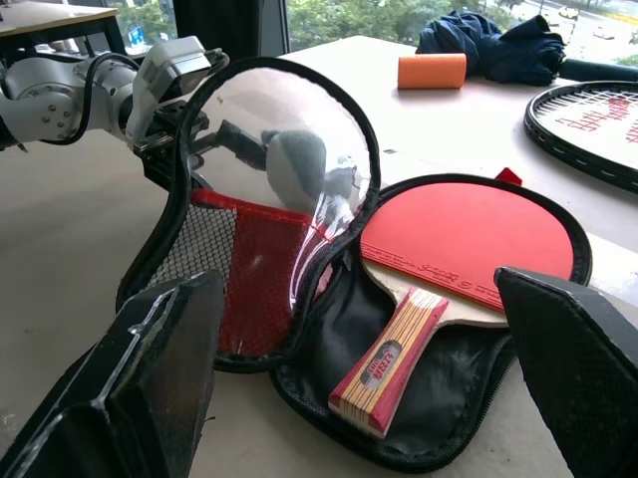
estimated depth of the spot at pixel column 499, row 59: 57.7 centimetres.
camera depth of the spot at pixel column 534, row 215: 28.5 centimetres.
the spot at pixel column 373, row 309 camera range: 23.8 centimetres.
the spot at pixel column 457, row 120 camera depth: 48.3 centimetres.
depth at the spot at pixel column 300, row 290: 24.1 centimetres.
